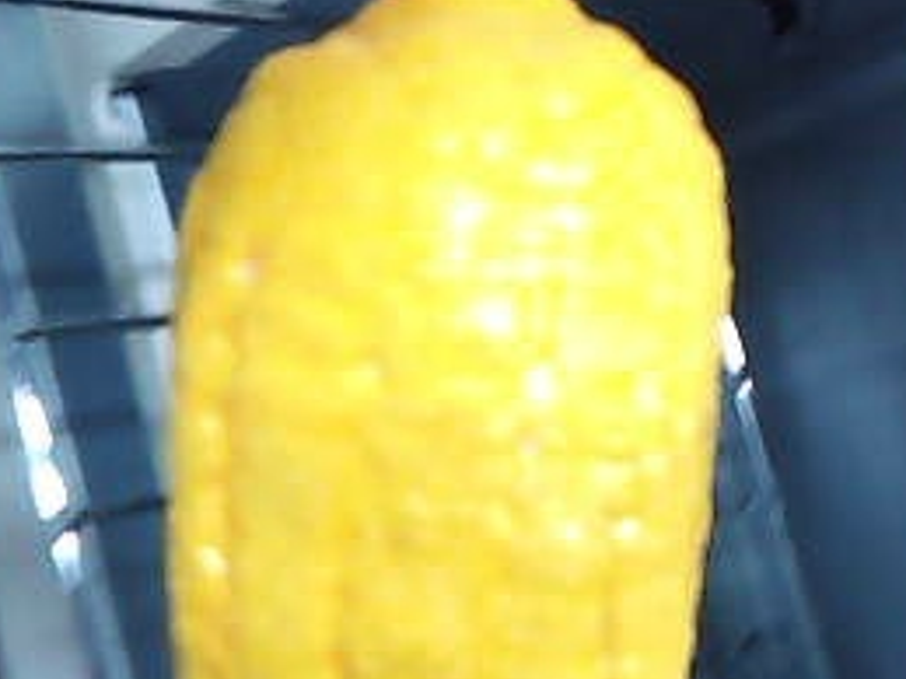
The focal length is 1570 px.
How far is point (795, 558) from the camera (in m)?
0.461
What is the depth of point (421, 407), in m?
0.093
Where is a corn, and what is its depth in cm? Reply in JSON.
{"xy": [456, 271], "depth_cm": 9.2}
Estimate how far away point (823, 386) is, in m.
0.449
